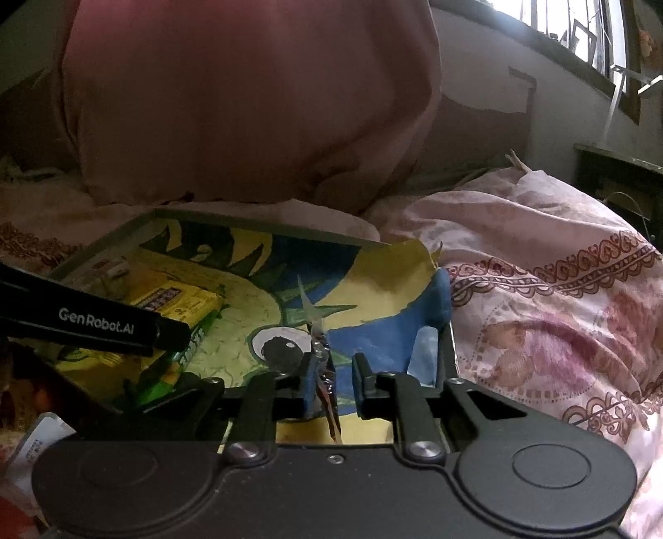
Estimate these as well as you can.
closer to viewer the point at column 570, row 291 vs the point at column 571, row 168: point at column 570, row 291
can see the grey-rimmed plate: No
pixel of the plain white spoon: Not in the image
measured depth of the box at column 257, row 226 (cm): 35
